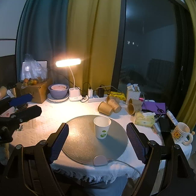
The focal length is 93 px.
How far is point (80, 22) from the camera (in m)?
0.465
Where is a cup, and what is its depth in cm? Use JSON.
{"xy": [102, 127], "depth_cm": 34.3}
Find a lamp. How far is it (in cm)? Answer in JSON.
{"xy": [68, 62], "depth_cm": 50.5}
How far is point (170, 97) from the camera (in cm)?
95.7
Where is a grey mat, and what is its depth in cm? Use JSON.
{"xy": [80, 142], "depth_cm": 35.8}
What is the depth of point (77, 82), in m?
0.707
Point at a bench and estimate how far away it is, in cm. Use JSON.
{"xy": [38, 132], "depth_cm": 35.3}
